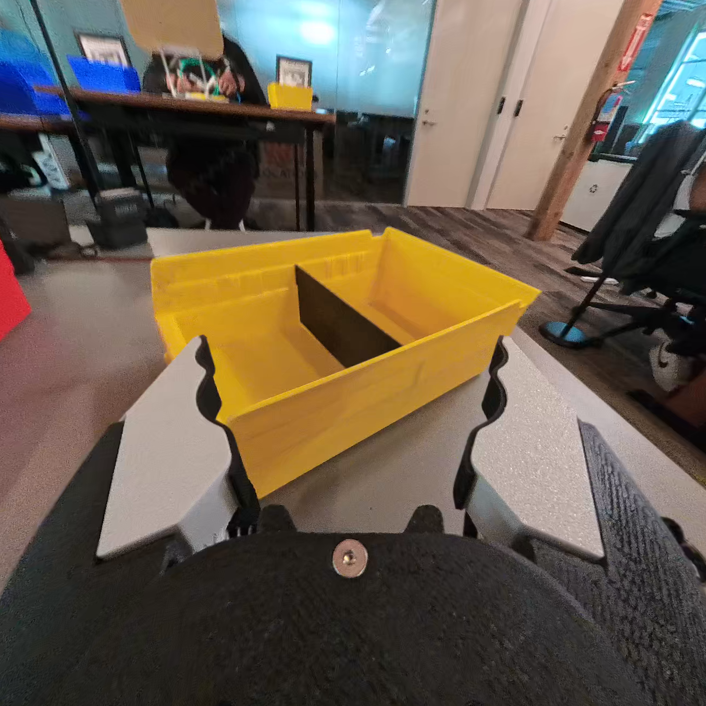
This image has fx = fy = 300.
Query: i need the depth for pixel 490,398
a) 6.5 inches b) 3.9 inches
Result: b) 3.9 inches
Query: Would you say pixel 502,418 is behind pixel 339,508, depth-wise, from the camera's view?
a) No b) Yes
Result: a) No
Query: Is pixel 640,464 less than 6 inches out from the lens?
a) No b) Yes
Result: a) No
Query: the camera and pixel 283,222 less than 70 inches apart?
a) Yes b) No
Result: b) No
